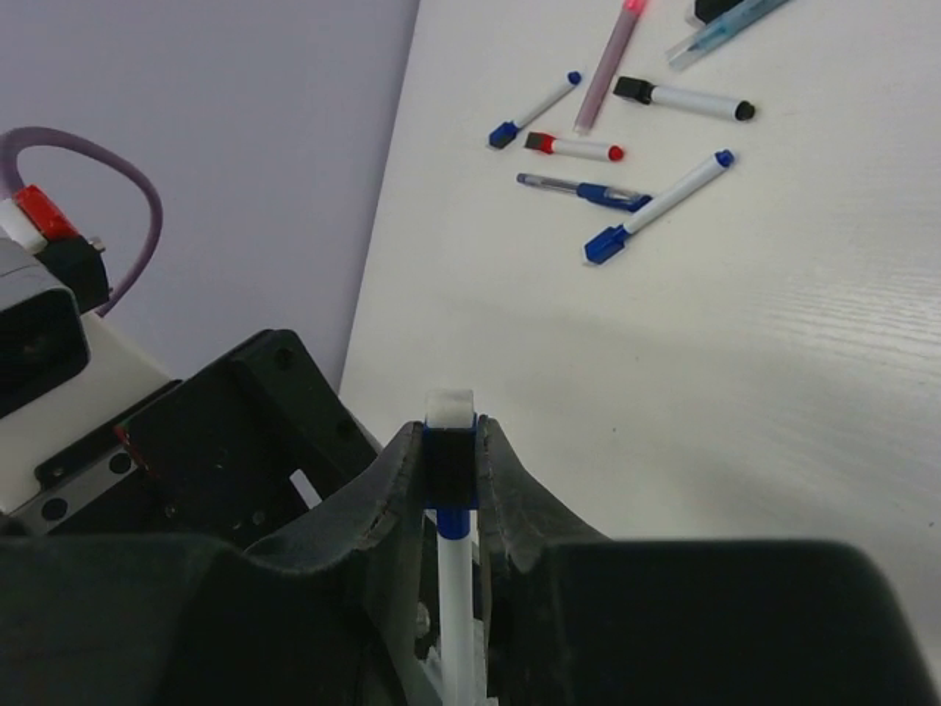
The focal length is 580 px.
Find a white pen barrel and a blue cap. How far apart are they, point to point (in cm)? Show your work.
White pen barrel: pixel (694, 102), depth: about 31.6 cm
Blue cap: pixel (609, 241), depth: about 35.2 cm
Offset across the image: about 8.0 cm
Depth offset = 35.2 - 31.6 = 3.6 cm
Distance = sqrt(offset across the image^2 + depth offset^2) = sqrt(8.0^2 + 3.6^2) = 8.8 cm
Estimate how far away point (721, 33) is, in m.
0.304
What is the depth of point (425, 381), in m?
0.561
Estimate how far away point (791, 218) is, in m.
0.263
